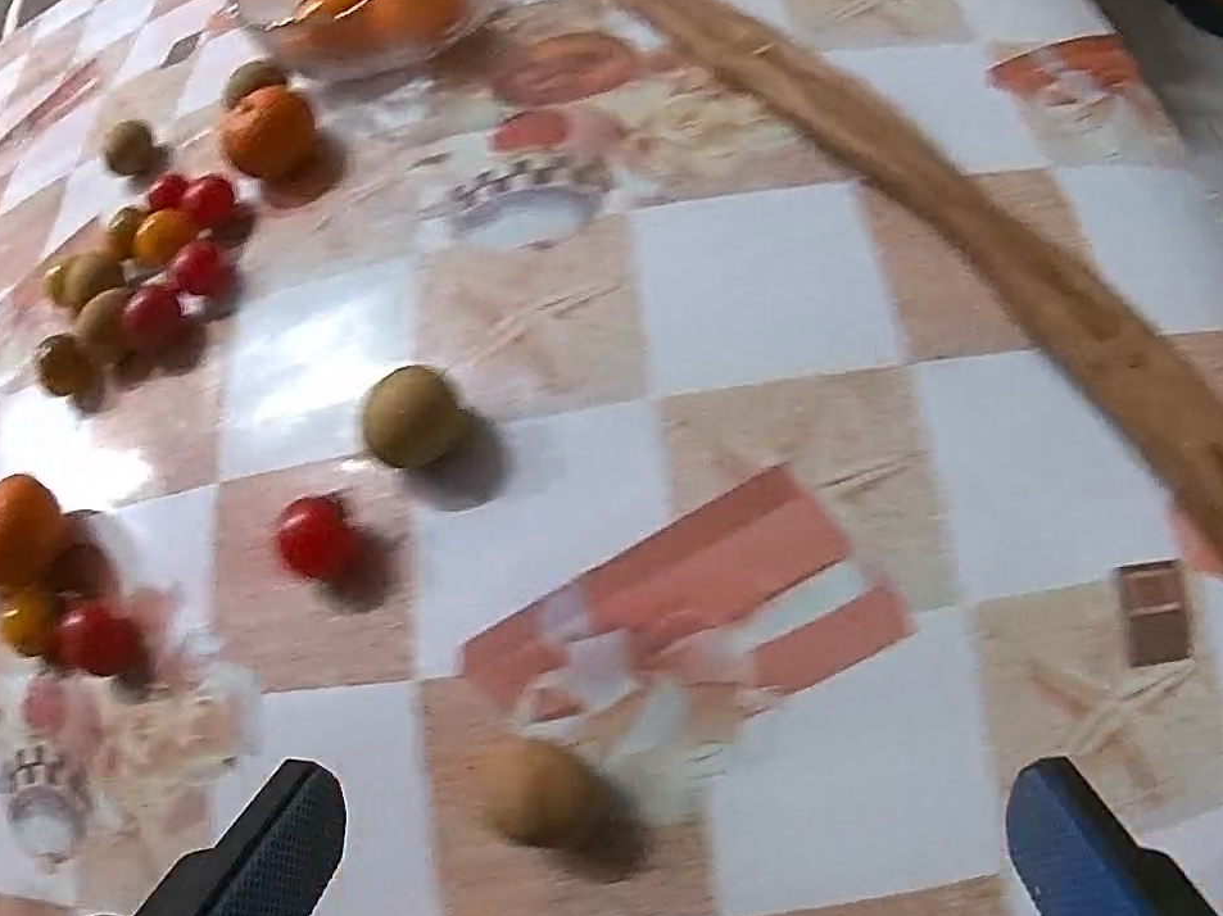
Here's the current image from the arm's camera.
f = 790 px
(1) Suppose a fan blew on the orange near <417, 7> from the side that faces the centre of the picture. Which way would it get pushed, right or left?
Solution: left
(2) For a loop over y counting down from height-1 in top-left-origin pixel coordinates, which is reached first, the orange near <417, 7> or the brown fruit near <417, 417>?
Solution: the brown fruit
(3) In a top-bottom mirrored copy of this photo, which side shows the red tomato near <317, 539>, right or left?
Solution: left
